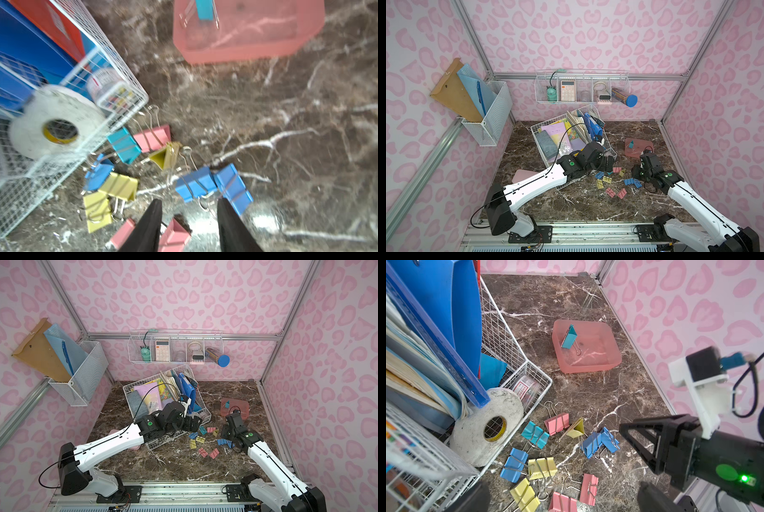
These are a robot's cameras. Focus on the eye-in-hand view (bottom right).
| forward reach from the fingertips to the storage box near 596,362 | 39.1 centimeters. |
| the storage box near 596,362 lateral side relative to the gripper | Right. |
